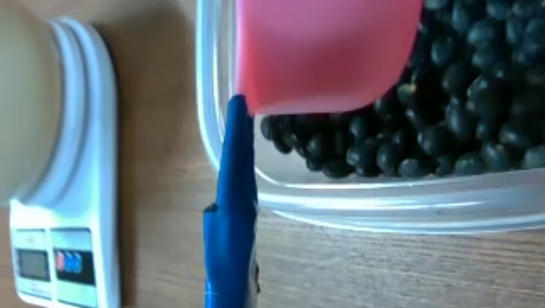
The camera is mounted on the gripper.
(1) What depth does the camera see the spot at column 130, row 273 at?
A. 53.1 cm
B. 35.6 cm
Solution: B
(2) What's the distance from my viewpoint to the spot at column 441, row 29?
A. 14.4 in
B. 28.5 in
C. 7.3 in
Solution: C
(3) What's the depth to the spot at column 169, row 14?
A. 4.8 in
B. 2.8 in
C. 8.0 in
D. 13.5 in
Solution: D
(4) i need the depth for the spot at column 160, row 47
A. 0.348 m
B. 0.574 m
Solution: A
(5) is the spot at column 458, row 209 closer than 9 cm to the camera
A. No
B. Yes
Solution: A
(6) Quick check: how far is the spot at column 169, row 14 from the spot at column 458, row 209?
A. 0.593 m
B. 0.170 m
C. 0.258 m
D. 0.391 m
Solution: C
